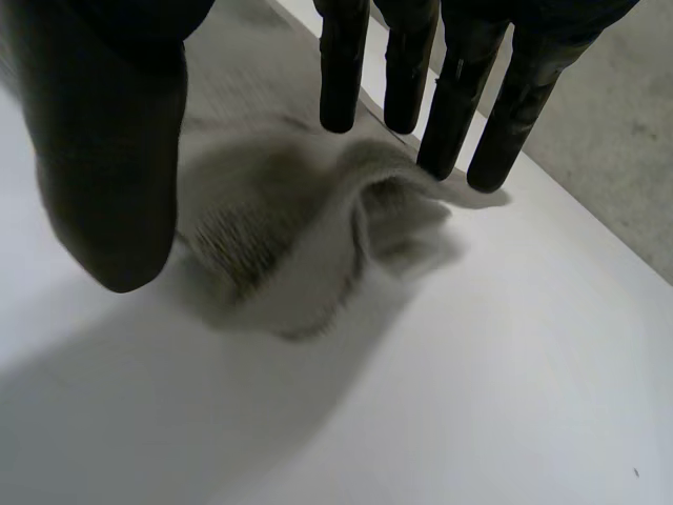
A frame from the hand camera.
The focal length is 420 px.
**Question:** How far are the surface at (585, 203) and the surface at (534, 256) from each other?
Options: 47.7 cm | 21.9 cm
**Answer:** 21.9 cm

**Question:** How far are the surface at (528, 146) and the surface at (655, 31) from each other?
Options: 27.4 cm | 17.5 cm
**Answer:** 17.5 cm

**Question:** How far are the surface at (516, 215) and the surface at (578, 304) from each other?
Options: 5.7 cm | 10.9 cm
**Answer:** 10.9 cm

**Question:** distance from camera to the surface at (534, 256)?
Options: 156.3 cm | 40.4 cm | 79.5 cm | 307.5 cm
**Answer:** 40.4 cm

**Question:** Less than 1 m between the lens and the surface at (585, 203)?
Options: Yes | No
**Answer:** Yes

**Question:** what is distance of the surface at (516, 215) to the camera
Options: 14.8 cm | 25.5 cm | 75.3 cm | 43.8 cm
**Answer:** 43.8 cm

